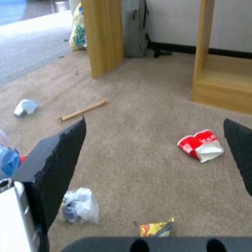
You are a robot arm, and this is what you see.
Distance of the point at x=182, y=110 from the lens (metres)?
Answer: 0.831m
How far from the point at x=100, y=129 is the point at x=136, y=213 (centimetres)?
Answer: 37.7cm
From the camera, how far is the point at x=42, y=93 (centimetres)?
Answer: 111.7cm
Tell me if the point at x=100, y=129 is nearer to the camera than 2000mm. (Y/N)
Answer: Y
